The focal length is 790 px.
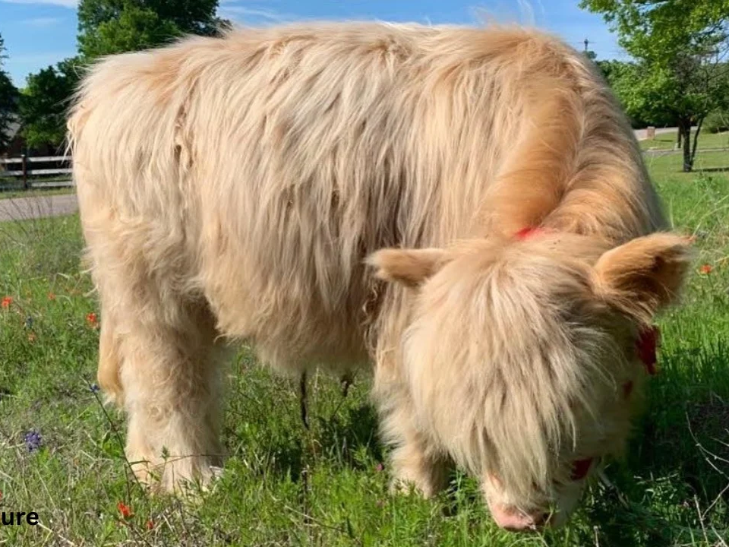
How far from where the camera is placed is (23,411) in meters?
4.34

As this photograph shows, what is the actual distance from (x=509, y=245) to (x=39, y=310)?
174 inches

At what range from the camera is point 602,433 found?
2.34 meters

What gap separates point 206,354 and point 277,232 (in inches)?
37.3

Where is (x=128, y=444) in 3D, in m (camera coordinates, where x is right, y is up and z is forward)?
(-1.15, -0.83, 3.87)

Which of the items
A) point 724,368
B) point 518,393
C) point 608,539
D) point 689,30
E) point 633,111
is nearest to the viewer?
point 518,393

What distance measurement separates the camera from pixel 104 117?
3508 mm

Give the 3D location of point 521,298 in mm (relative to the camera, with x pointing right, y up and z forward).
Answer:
(429, -68, 2160)

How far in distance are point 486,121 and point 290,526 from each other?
67.1 inches

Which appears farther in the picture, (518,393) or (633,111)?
(633,111)

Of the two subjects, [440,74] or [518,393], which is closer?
[518,393]

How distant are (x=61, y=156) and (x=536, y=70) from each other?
9.37 feet

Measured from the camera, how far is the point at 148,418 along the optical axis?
371cm

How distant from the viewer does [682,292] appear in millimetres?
2382

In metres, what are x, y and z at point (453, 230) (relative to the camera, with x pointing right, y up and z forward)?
(0.32, 0.16, 2.87)

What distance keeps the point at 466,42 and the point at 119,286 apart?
183cm

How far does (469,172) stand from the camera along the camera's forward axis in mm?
2854

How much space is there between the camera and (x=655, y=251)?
6.89ft

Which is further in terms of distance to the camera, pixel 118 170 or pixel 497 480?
pixel 118 170

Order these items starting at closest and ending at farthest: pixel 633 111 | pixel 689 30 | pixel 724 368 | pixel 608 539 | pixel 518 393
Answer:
pixel 518 393
pixel 608 539
pixel 724 368
pixel 689 30
pixel 633 111

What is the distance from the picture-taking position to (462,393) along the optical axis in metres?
2.16

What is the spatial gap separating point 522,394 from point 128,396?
7.41 feet

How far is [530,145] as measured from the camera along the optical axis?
2.66 m
